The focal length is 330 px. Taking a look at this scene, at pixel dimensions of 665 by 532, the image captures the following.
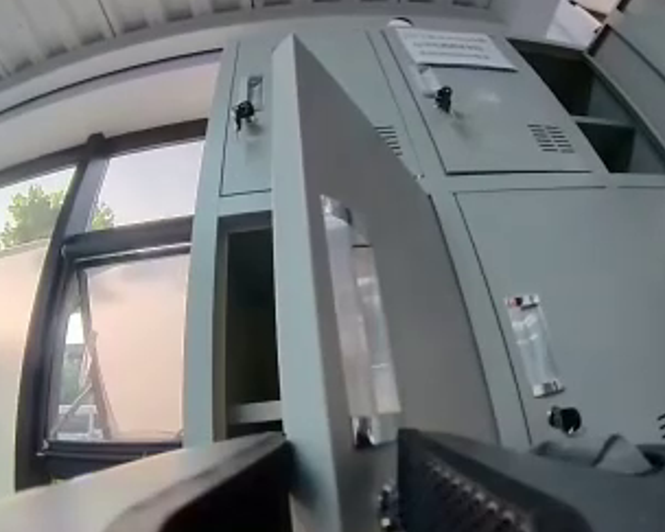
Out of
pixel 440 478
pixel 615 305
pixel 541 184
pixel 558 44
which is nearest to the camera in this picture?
pixel 440 478

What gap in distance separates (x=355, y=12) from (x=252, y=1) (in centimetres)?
51.8

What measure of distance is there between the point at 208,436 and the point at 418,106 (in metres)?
0.52

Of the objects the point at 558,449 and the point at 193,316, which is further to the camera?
the point at 193,316

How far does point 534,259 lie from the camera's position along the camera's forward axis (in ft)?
1.15

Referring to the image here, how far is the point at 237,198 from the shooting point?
1.301 feet

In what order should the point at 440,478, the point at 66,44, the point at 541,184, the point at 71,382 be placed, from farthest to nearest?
the point at 66,44
the point at 71,382
the point at 541,184
the point at 440,478

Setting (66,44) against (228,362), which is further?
(66,44)

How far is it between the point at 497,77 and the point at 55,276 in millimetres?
1641

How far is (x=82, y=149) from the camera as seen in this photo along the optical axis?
5.182 feet

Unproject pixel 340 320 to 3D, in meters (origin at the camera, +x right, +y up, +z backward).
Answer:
(0.003, -0.019, -0.114)

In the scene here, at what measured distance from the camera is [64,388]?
1.06 meters

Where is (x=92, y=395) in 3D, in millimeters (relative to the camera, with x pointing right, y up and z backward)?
(-959, -508, -1100)

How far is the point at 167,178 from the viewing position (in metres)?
1.55

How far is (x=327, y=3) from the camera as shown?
4.710 feet

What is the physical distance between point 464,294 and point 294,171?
0.27 m

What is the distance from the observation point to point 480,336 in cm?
31.0

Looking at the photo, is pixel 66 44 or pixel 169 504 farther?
pixel 66 44

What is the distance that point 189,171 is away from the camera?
157.0 cm

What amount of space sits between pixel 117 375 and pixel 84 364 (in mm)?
155

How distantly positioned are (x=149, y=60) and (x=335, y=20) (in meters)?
0.93

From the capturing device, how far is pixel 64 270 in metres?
1.21

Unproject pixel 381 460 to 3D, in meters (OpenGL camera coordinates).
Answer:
(0.017, -0.070, -0.107)
